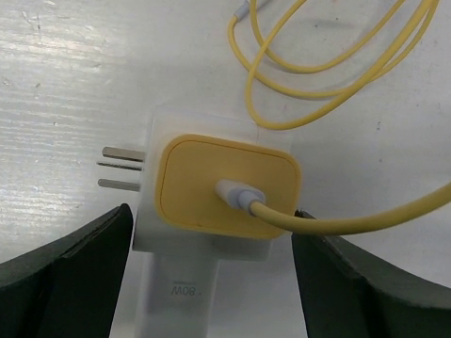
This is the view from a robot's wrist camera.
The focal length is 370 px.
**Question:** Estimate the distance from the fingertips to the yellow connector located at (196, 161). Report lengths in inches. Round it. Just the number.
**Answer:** 2

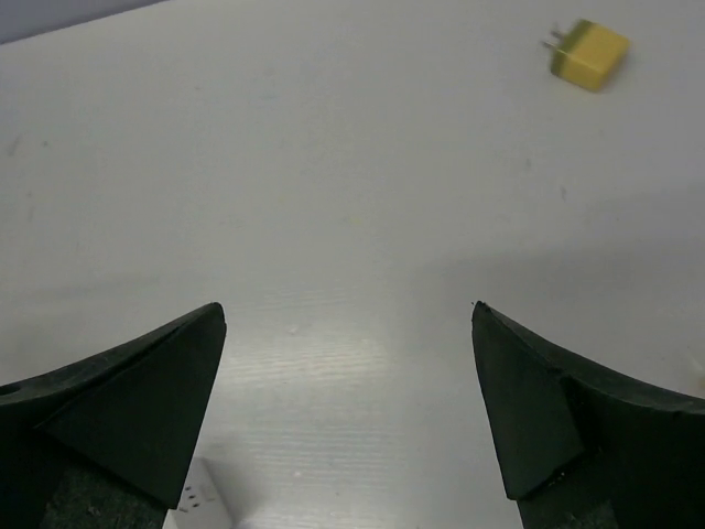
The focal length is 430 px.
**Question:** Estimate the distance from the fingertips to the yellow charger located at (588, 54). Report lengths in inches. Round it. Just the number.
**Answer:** 13

